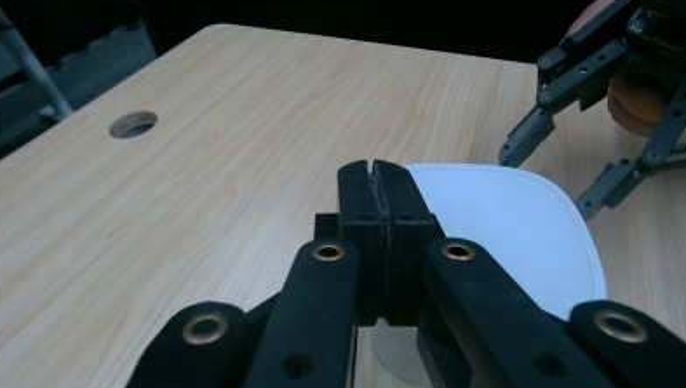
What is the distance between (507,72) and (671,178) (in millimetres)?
196

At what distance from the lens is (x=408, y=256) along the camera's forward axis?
8.6cm

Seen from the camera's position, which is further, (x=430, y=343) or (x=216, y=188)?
(x=216, y=188)

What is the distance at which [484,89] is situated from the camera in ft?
1.33

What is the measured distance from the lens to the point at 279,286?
253 millimetres

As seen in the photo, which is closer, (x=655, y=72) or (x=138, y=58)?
(x=655, y=72)

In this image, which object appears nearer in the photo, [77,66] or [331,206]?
[331,206]

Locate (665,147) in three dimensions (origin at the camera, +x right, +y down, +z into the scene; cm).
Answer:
(15.9, -2.3, 18.4)

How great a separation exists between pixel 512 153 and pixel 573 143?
15.7 cm

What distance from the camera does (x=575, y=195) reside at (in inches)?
11.65

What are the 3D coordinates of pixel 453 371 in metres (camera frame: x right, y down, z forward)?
(0.021, 0.033, 0.070)

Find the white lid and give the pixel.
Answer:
(512, 228)

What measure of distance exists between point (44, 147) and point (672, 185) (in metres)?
0.57

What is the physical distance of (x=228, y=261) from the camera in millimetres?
270

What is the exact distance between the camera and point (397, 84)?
1.390ft

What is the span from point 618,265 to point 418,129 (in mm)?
194

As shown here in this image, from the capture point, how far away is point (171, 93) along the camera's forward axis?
44.0 centimetres

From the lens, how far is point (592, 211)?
0.637ft
